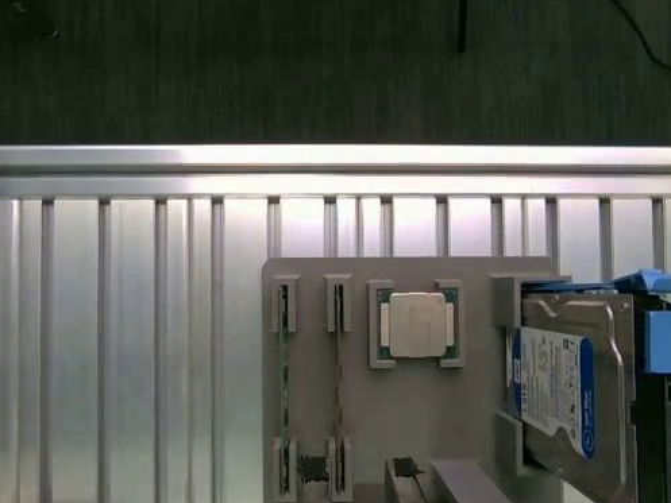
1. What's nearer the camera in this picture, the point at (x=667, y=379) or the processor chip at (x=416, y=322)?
The point at (x=667, y=379) is the nearer one.
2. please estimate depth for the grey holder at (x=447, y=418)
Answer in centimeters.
Maybe 36.3 centimeters.
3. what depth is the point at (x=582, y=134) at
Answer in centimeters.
It's 126.6 centimeters away.
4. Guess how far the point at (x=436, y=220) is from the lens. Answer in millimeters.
Around 384 millimeters.
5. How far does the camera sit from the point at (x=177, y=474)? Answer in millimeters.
360 millimeters from the camera.
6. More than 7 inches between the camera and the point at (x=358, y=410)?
yes
